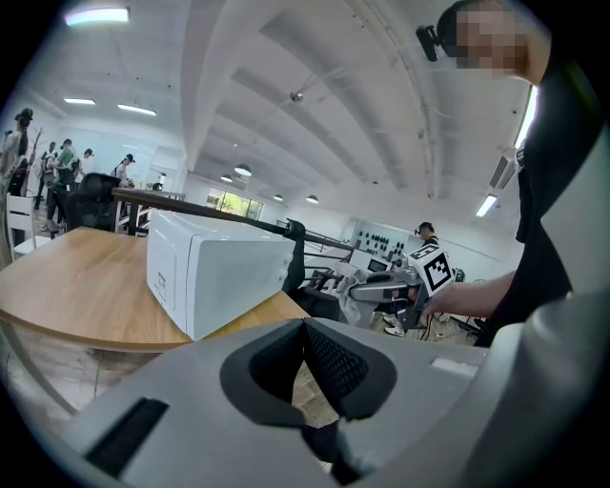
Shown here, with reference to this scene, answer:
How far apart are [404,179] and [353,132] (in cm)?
248.0

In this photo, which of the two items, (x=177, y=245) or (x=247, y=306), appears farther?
(x=247, y=306)

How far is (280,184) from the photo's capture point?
19.161ft

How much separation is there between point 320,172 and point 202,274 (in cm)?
570.3

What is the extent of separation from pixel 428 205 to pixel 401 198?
3.356 ft

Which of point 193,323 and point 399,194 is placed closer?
point 193,323

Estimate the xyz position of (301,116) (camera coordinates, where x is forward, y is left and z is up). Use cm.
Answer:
(268.0, 5.9, 299.4)

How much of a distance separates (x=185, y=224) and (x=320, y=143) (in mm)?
4422

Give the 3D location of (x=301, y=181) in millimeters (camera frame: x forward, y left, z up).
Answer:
(5921, 110, 2789)

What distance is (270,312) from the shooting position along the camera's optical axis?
19.84 inches

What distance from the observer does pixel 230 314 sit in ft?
1.161

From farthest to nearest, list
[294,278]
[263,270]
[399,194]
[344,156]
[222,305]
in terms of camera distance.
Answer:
[399,194]
[344,156]
[294,278]
[263,270]
[222,305]

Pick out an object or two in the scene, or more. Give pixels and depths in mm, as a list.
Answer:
- microwave (214,271): 268 mm

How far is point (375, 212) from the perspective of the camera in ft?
16.975

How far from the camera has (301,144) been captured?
12.308ft

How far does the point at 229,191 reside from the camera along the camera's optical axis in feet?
17.318

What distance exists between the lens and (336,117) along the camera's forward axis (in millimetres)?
2510

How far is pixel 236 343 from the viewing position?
0.219 ft
